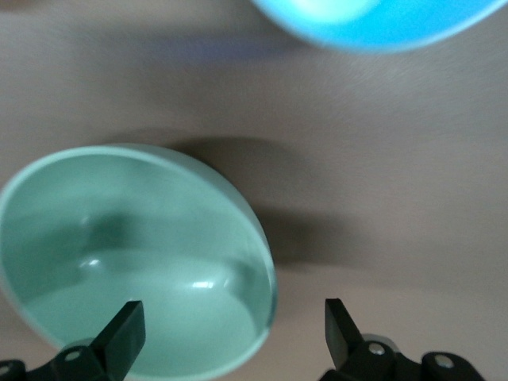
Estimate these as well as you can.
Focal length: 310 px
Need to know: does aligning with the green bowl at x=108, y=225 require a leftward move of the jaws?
yes
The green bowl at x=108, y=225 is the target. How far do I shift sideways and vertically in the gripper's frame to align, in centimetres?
left 7.8 centimetres, up 3.6 centimetres
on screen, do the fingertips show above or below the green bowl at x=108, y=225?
below
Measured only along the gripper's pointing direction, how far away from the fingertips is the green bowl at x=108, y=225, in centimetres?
2.6 centimetres
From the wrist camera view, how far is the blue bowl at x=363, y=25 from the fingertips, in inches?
5.7 inches
